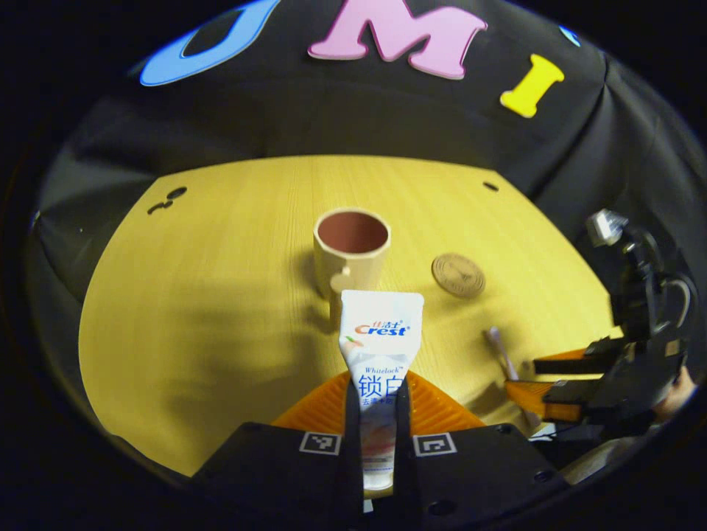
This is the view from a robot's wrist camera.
Query: Seen from the camera, which is farther off, point <483, 144> or point <440, 109>?
Result: point <483, 144>
Query: Find the distance between point <207, 243> and the camera. Roughly is fine.
Result: 11 inches
Query: Depth reading at point <392, 98>? Roughly is fine.
Result: 15 inches
Query: Say which is more distant from the camera: point <314, 338> or point <230, 271>.
Result: point <230, 271>
